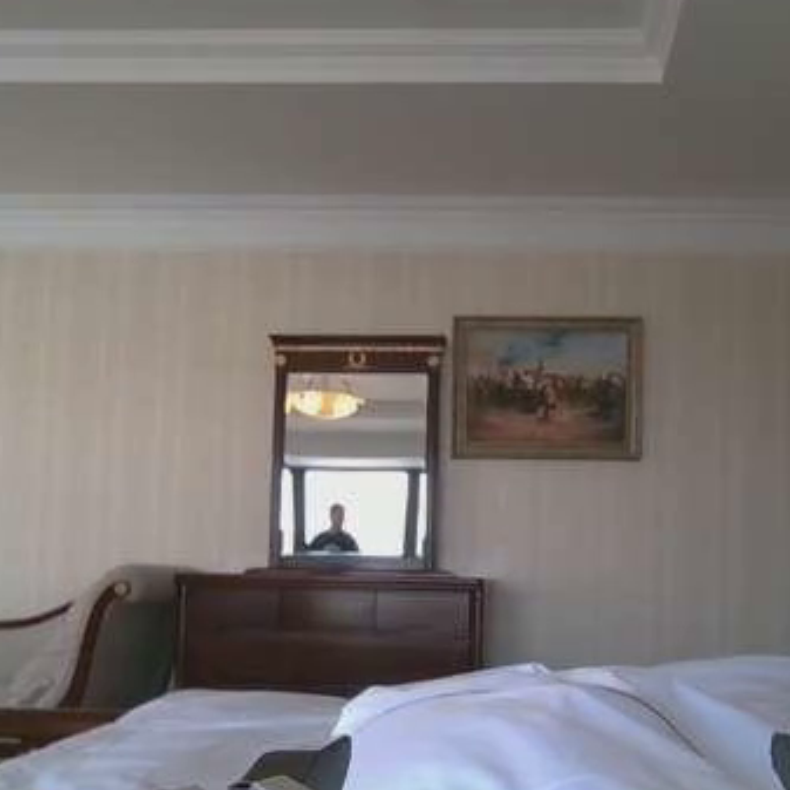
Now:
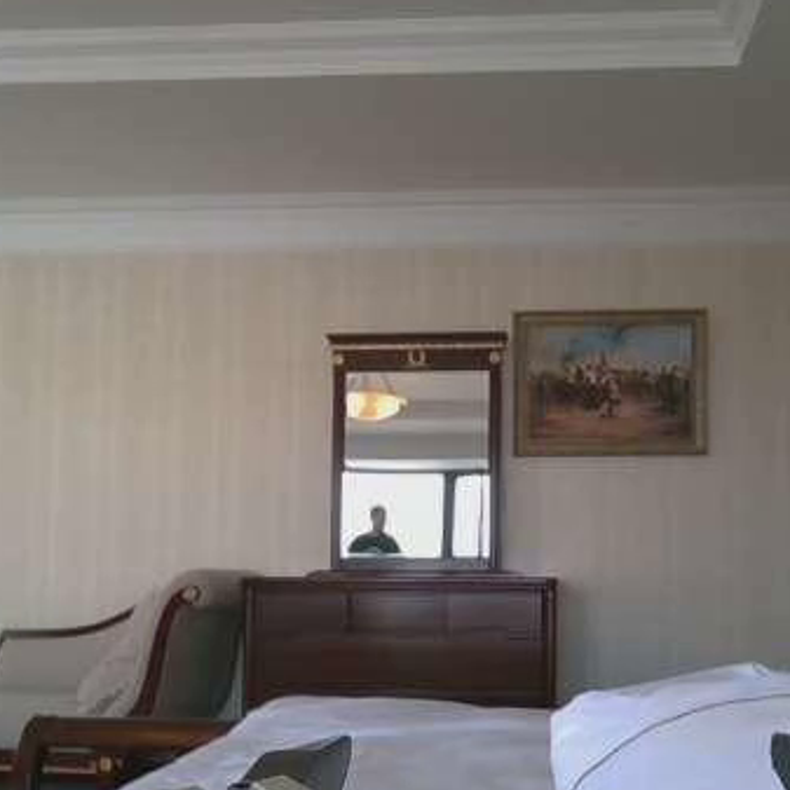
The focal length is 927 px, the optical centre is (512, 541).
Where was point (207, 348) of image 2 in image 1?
[151, 346]
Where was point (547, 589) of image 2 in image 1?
[475, 589]
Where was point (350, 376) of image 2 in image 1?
[293, 376]
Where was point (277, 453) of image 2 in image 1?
[219, 451]
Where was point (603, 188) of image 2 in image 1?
[543, 197]
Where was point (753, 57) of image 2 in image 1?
[675, 74]
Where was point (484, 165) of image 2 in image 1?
[423, 172]
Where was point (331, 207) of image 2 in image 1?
[276, 209]
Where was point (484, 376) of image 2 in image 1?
[422, 378]
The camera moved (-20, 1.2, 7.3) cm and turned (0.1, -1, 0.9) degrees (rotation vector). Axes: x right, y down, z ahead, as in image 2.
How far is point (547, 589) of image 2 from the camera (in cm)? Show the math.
Match in image 1: (475, 589)
Lens distortion: small
Corrected for the turn = (475, 589) rotated by (-0.1, 1, -0.9) degrees = (492, 591)
Shift in x = 492 - 547 = -55 px
Pixels from centre = 492 - 512 = -20 px
Depth = (focal length * move right - pixels from centre * move ahead) / shift = (927 * (-20) - (-20) * 7.3) / (-55) = (-18540 - (-146)) / (-55) = -18394 / (-55) = 334.4 cm
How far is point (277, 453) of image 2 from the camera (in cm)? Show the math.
Match in image 1: (219, 451)
Lens distortion: small
Corrected for the turn = (219, 451) rotated by (-0.1, 1, -0.9) degrees = (235, 458)
Shift in x = 235 - 277 = -42 px
Pixels from centre = 235 - 512 = -277 px
Depth = (focal length * move right - pixels from centre * move ahead) / shift = (927 * (-20) - (-277) * 7.3) / (-42) = (-18540 - (-2022.1)) / (-42) = -16517.9 / (-42) = 393.3 cm
